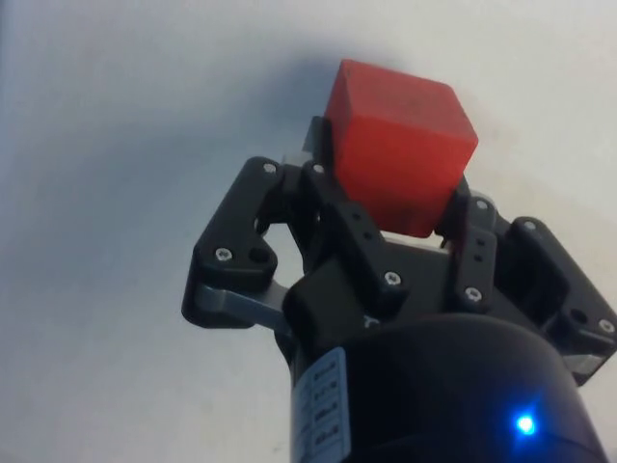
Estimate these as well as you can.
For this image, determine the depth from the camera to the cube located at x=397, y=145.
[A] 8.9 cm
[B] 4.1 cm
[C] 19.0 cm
[C] 19.0 cm
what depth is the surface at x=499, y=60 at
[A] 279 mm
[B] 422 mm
[A] 279 mm
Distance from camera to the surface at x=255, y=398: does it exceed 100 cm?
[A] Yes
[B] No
[B] No
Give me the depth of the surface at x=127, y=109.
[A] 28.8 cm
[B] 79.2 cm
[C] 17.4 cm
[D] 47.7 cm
[A] 28.8 cm
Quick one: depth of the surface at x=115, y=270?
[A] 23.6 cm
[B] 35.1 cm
[B] 35.1 cm
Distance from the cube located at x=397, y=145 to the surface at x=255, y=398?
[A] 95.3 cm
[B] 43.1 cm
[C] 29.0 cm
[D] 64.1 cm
[C] 29.0 cm
